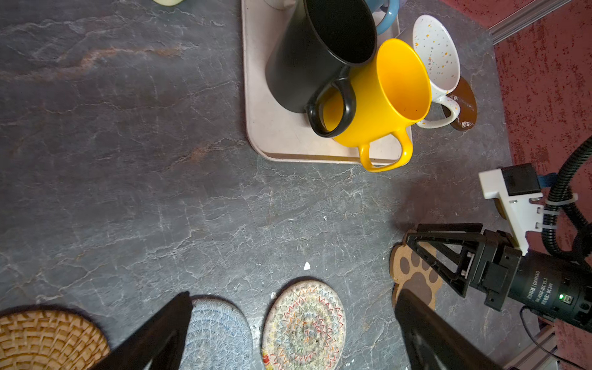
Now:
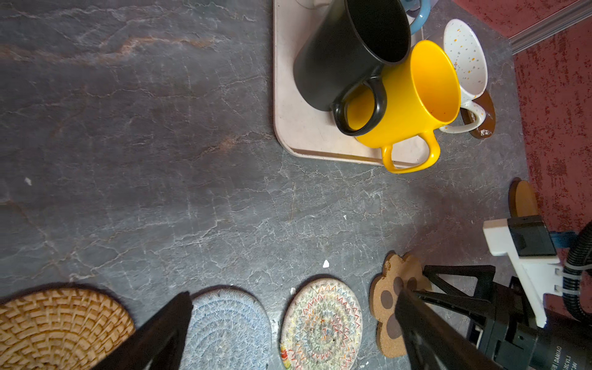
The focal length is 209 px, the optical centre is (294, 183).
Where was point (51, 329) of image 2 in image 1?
[18, 353]
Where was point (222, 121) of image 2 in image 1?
[193, 130]
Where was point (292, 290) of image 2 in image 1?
[273, 295]
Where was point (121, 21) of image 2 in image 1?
[80, 34]
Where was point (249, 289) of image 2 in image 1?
[228, 296]
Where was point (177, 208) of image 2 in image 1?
[148, 221]
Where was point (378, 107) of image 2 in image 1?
[348, 108]
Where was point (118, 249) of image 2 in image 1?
[87, 267]
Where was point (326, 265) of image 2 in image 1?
[307, 267]
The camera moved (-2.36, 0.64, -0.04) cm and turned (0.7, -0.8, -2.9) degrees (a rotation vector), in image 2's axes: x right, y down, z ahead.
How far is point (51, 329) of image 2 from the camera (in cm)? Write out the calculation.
Same point in image 1: (18, 353)
Lens distortion: small, but non-square pixels can throw off triangulation
Depth ≈ 14.5 cm
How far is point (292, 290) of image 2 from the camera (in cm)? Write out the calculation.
Same point in image 1: (273, 295)
Lens distortion: small, but non-square pixels can throw off triangulation
Depth ≈ 22.7 cm
